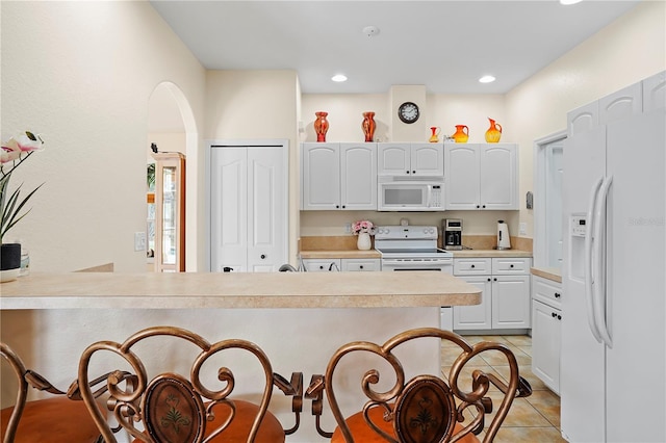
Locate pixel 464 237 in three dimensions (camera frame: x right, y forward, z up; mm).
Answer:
(1624, 4758, -199)

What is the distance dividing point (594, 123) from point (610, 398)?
5.61 feet

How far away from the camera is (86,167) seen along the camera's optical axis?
2004mm

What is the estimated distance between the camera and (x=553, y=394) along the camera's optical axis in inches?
112

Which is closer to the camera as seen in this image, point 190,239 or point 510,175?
point 190,239

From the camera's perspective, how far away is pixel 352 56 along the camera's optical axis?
357 centimetres

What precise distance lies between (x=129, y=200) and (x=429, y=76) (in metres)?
3.19

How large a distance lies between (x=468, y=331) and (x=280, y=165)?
2.73m

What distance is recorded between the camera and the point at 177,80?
318cm

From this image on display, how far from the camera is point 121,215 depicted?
234 centimetres

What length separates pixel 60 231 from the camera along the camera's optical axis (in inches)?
71.4

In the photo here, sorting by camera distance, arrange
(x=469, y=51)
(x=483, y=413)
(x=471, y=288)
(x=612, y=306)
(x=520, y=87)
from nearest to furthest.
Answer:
(x=483, y=413) → (x=471, y=288) → (x=612, y=306) → (x=469, y=51) → (x=520, y=87)

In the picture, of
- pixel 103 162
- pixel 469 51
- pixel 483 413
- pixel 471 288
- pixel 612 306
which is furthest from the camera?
pixel 469 51

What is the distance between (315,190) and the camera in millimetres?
4402

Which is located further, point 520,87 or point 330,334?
point 520,87

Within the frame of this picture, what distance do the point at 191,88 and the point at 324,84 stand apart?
1.49 m

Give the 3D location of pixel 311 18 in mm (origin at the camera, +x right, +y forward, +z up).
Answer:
(-159, 2877, 1518)

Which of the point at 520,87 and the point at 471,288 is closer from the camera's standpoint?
the point at 471,288

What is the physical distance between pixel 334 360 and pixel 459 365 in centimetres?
29

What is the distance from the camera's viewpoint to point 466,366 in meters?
3.43

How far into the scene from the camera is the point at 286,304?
3.82ft

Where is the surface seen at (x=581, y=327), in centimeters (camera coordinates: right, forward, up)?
(128, 199, -55)

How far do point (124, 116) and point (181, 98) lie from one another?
3.73 feet
